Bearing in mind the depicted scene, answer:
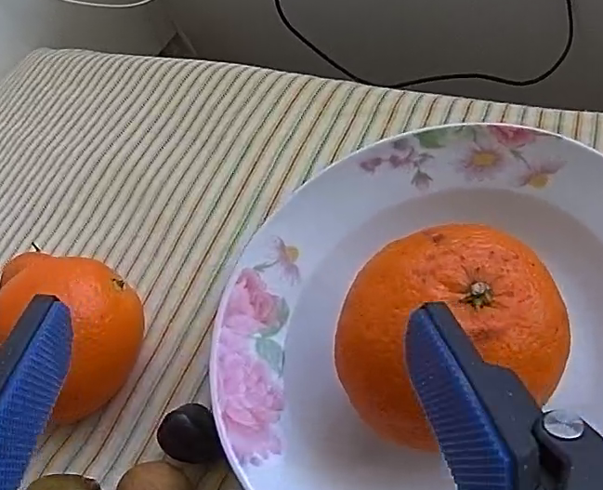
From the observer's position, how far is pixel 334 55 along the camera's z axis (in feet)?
1.732

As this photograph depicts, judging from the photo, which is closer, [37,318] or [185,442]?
[37,318]

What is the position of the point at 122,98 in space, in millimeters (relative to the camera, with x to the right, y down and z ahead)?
(-116, -95, 351)

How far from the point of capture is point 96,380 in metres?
0.202

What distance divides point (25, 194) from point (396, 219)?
22.7 cm

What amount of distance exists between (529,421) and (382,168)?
16.1 centimetres

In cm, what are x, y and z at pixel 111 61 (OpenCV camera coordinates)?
(-13.5, -12.9, 37.7)

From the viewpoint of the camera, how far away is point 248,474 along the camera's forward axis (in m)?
0.170

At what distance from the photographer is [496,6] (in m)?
0.413

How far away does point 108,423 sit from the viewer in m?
0.225

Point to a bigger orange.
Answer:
[83,326]

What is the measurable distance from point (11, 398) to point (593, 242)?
7.70 inches

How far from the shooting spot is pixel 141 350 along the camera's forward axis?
243mm

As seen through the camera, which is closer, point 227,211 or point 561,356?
point 561,356

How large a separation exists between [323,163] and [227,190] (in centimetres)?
4.9

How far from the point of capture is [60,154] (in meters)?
0.334

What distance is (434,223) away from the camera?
227 millimetres

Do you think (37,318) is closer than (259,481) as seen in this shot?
Yes
